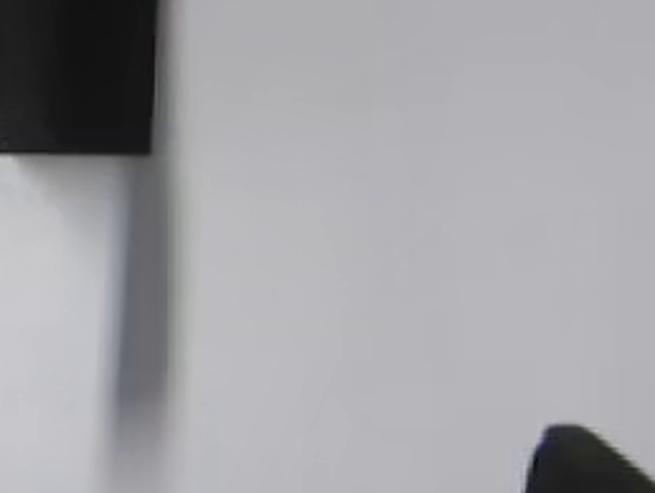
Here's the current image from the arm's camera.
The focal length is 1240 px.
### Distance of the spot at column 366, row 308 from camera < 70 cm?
Yes

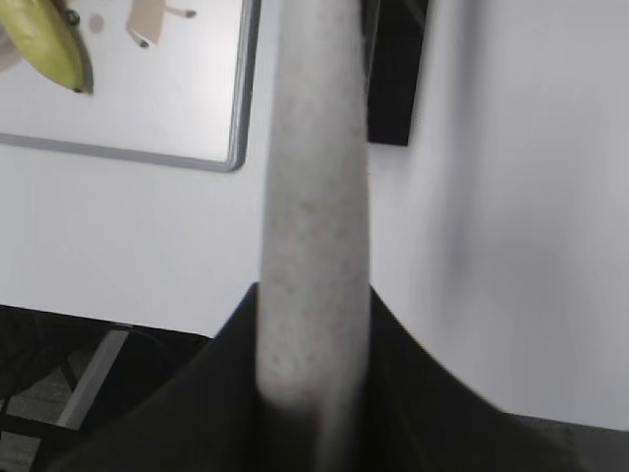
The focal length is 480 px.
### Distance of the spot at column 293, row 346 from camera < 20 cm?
Yes

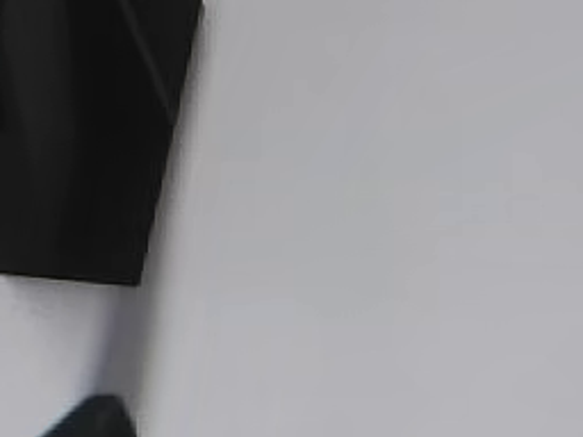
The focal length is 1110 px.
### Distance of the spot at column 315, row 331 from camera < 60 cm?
Yes

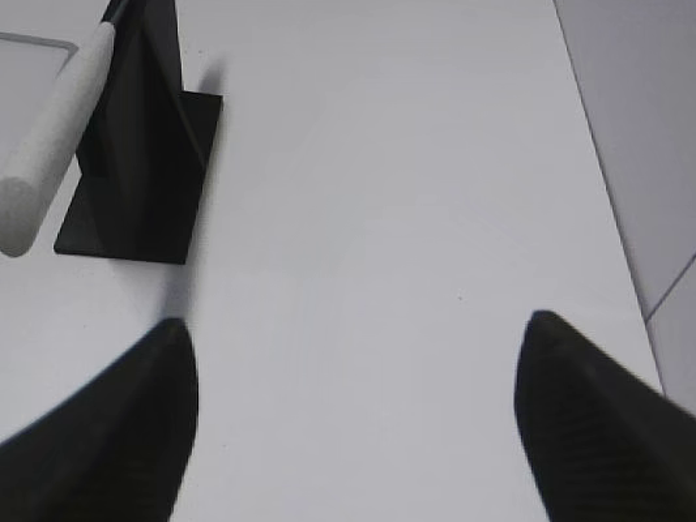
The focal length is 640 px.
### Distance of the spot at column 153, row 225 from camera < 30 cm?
No

